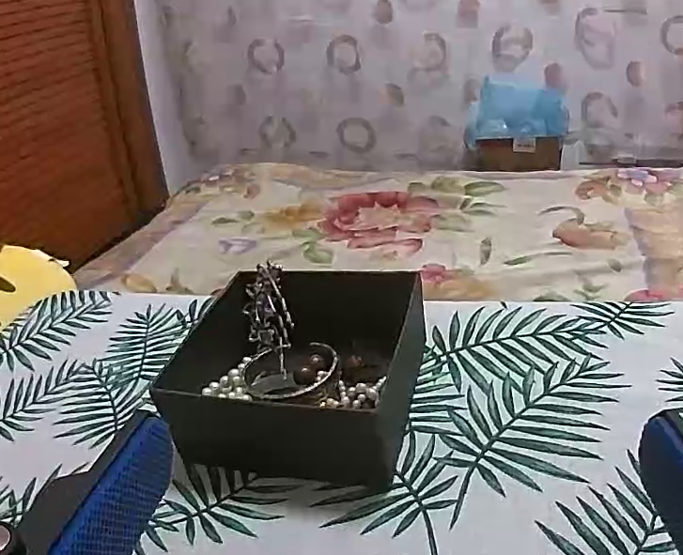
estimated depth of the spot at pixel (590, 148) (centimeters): 199.2
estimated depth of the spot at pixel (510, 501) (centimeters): 26.1
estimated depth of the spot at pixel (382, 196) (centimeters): 139.3
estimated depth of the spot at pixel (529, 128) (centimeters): 192.3
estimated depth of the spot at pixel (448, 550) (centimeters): 24.4
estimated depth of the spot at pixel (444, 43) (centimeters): 198.7
